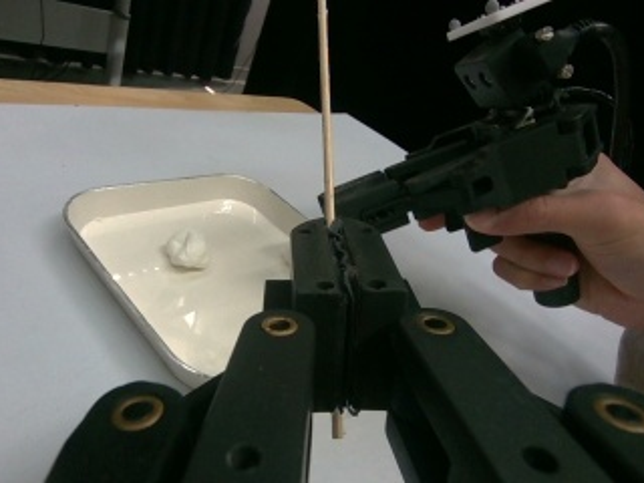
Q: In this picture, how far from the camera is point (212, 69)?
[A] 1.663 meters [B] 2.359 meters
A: [B] 2.359 meters
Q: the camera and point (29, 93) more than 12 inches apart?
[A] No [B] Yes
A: [B] Yes
